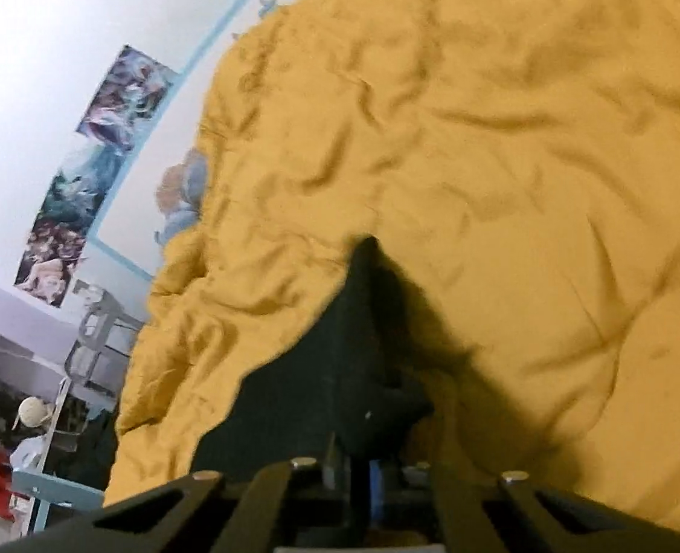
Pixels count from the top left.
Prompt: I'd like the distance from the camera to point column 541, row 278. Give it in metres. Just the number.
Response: 0.249

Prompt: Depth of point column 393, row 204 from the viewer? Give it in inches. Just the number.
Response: 17.7

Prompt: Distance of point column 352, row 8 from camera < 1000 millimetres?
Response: Yep

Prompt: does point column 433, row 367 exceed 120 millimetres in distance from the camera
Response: Yep

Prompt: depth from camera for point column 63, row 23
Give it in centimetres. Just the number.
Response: 143.2

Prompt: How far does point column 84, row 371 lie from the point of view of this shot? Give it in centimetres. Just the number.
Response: 171.6

